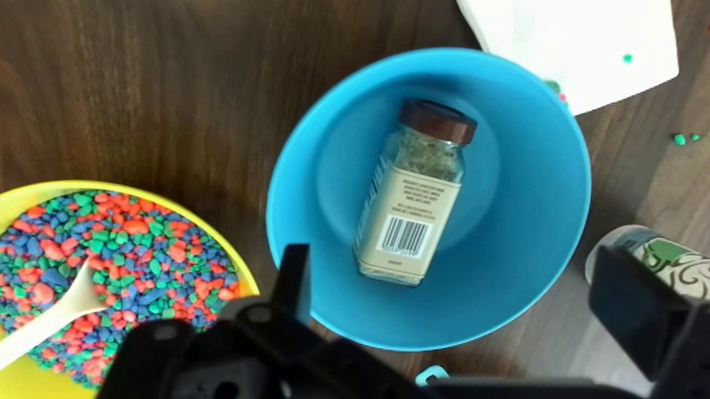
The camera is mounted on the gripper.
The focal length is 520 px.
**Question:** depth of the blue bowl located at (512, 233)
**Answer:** 0.334 m

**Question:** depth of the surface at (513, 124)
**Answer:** 0.306 m

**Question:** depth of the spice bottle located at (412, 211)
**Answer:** 0.298 m

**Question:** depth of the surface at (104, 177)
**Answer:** 0.318 m

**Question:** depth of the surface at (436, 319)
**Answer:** 0.322 m

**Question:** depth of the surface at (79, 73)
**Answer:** 0.293 m

